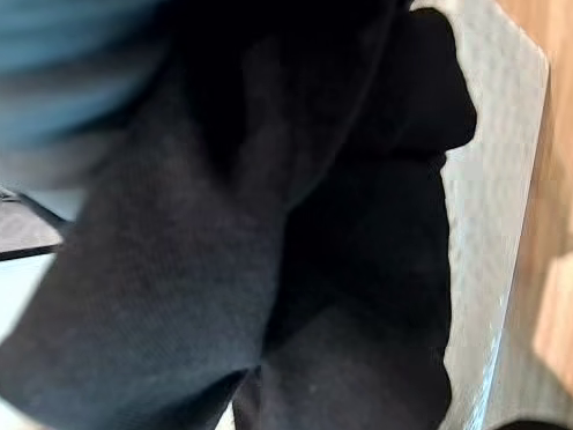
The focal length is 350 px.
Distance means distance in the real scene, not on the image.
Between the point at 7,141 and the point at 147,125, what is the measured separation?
0.03 metres

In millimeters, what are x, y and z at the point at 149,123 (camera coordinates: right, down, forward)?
(-22, -15, 55)

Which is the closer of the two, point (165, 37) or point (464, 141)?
point (165, 37)

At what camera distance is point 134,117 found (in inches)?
2.27

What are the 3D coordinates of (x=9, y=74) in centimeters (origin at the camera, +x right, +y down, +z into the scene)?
(-4.2, -2.1, 4.9)

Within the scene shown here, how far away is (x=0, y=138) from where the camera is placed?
57 mm

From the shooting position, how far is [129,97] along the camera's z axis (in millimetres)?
57

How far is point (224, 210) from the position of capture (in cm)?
5.3

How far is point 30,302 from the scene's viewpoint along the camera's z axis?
0.05m

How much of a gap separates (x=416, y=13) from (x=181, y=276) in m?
0.07

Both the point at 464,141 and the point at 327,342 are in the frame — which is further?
the point at 464,141

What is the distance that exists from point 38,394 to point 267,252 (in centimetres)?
4.1

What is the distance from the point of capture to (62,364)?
0.05 metres

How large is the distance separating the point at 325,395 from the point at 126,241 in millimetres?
44

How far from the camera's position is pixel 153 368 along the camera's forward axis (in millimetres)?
52

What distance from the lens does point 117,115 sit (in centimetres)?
5.8

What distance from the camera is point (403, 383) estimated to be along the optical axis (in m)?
0.07

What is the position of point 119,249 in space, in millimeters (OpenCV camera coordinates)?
(-26, 5, 52)

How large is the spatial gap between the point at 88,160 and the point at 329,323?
2.17 inches

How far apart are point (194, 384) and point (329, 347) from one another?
2.5 centimetres

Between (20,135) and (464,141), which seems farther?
(464,141)
